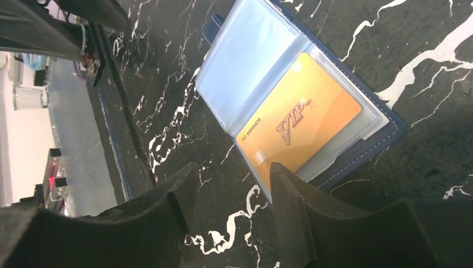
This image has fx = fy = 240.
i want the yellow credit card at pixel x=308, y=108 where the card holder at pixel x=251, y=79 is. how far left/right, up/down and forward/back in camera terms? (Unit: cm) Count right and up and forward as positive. (-3, 2, 3)
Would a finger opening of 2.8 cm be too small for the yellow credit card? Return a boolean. true
